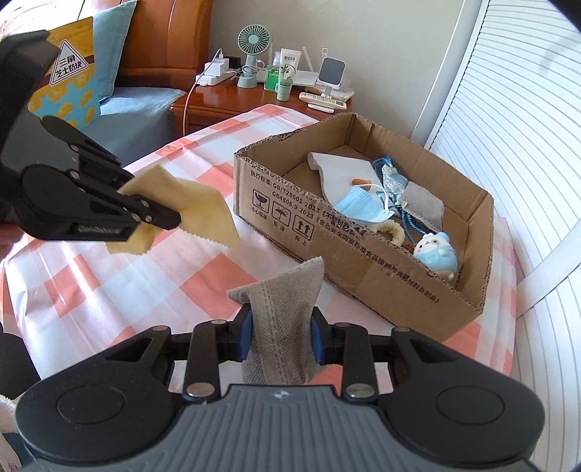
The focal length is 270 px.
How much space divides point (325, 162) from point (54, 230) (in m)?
0.299

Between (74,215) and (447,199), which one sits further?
(447,199)

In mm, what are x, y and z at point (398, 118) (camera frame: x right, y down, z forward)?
(457, -506, 888)

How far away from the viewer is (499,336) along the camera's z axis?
9.16 inches

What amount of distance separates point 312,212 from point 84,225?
167mm

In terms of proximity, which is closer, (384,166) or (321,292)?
(321,292)

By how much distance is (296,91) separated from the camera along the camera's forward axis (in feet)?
2.458

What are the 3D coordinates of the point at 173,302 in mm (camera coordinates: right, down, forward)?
(-95, 47, 222)

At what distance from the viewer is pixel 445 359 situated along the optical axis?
6.8 centimetres

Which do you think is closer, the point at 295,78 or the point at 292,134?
the point at 292,134

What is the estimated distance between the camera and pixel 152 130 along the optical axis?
60.7 centimetres

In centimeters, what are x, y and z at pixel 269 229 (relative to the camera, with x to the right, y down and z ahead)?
(-1.1, -1.9, 26.7)

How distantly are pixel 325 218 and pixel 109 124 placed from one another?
68.1 cm

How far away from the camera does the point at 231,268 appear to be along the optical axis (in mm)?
254

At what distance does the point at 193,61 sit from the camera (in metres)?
0.679

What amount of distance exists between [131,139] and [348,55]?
2.508 ft

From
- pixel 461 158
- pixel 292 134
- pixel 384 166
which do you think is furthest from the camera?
pixel 461 158

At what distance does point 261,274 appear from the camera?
0.839ft

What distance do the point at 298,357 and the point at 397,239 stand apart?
0.190m

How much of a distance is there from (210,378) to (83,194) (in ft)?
0.425

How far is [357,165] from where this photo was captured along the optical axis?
348 mm

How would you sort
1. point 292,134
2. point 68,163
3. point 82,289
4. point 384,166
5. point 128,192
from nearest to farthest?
point 68,163 → point 128,192 → point 82,289 → point 292,134 → point 384,166

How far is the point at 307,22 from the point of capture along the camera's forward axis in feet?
2.256
